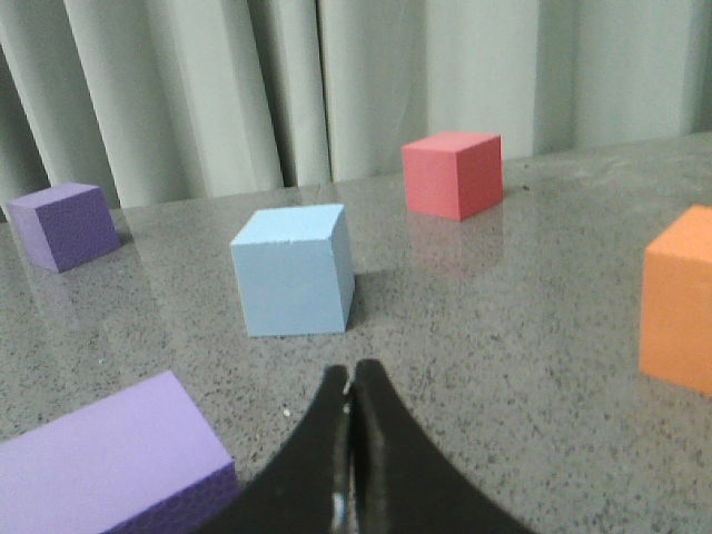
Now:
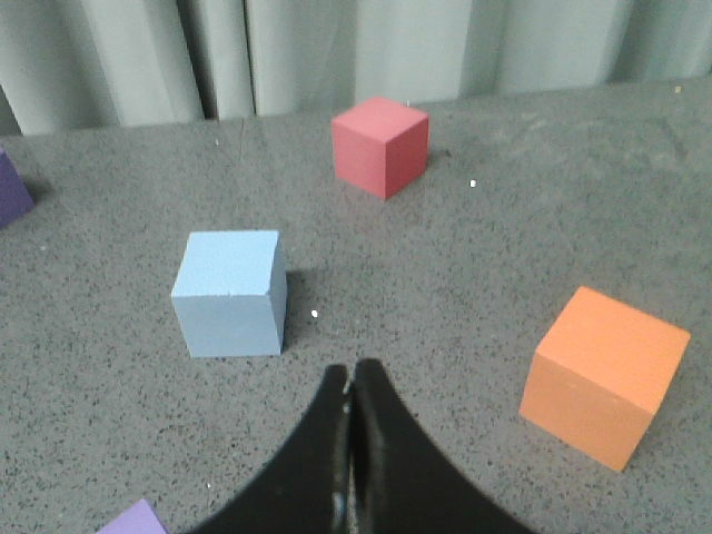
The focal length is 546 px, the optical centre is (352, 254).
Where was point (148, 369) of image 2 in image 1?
[202, 348]
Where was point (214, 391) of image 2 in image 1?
[269, 361]
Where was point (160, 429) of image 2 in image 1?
[206, 393]
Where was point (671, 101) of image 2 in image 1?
out of view
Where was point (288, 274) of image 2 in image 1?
[357, 274]
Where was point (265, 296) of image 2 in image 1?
[326, 241]
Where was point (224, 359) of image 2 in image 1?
[282, 338]
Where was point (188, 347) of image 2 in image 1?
[245, 322]
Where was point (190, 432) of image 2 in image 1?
[238, 394]
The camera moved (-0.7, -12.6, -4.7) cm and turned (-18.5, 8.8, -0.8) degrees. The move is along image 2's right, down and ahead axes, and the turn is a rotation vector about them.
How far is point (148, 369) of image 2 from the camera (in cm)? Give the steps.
Match in image 1: (202, 348)
Lens distortion: small
With the camera's turn undone = (202, 348) rotated by (18.5, -8.8, 0.8) degrees = (107, 167)
Disparity in y = 167 − 369 = -202 px
Pixels from centre = 167 − 254 = -87 px
Depth = (focal length × move down − pixels from centre × move ahead) / disparity = (546 × (-12.6) − (-87) × (-4.7)) / (-202) = (-6879.6 − 408.9) / (-202) = -7288.5 / (-202) = 36.1 cm
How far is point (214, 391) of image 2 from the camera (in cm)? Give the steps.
Match in image 1: (269, 361)
Lens distortion: small
With the camera's turn undone = (269, 361) rotated by (18.5, -8.8, 0.8) degrees = (181, 181)
Disparity in y = 181 − 391 = -210 px
Pixels from centre = 181 − 254 = -73 px
Depth = (focal length × move down − pixels from centre × move ahead) / disparity = (546 × (-12.6) − (-73) × (-4.7)) / (-210) = (-6879.6 − 343.1) / (-210) = -7222.7 / (-210) = 34.4 cm
